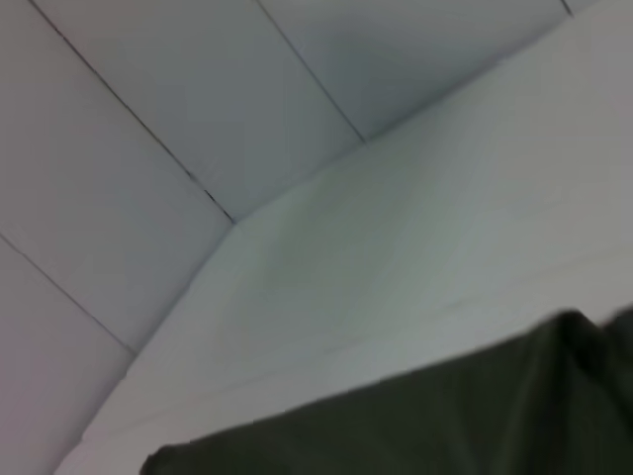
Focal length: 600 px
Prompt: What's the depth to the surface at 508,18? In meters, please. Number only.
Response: 0.943

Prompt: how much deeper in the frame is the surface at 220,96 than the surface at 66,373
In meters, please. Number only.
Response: 0.166

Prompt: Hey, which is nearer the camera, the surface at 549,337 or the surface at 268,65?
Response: surface at 549,337

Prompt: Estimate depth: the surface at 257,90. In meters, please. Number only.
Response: 1.174

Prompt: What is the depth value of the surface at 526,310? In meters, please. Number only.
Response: 0.453

